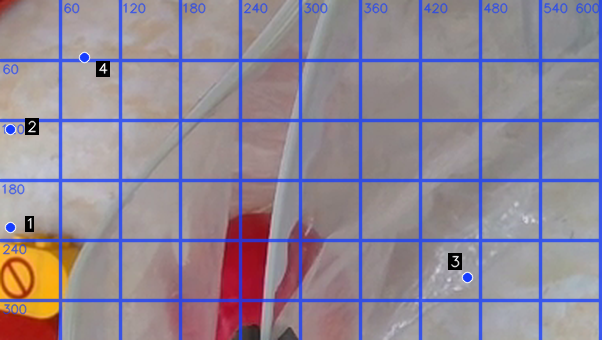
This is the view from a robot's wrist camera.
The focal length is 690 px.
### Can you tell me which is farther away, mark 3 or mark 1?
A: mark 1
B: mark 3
A

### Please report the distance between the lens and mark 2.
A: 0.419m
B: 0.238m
A

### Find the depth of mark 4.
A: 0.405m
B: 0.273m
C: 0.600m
A

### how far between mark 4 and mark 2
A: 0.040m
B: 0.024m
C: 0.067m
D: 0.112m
C

